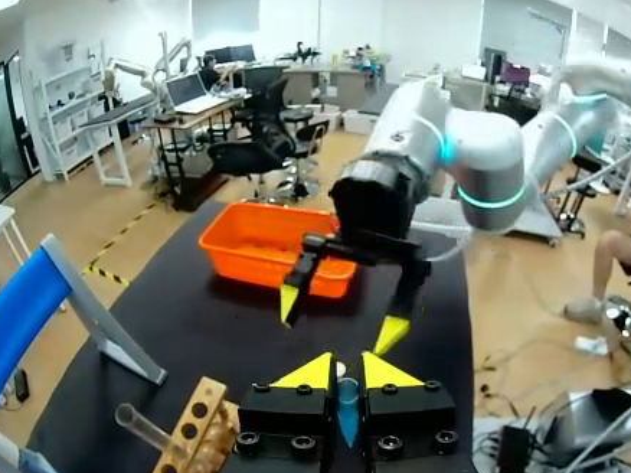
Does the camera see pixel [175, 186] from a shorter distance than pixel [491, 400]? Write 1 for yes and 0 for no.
0

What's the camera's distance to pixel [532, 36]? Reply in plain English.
Its depth is about 312.9 centimetres.

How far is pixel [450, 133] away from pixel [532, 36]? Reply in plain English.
Somewhere around 519.5 centimetres.

